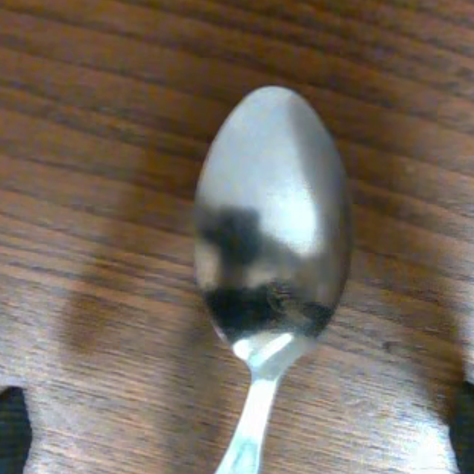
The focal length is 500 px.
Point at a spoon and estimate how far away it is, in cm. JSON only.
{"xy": [270, 194], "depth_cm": 7.4}
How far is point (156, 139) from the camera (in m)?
0.083
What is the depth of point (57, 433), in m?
0.112
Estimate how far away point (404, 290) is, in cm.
8.9
